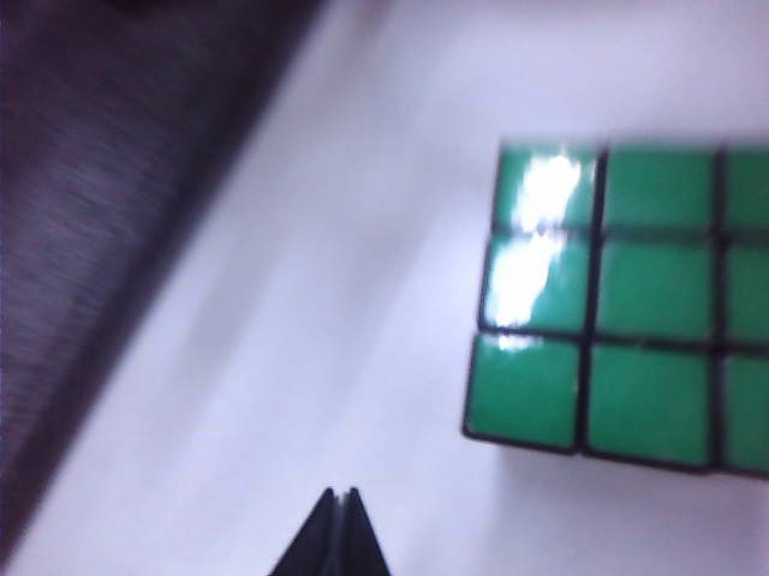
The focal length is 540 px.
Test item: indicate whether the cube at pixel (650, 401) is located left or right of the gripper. Should be right.
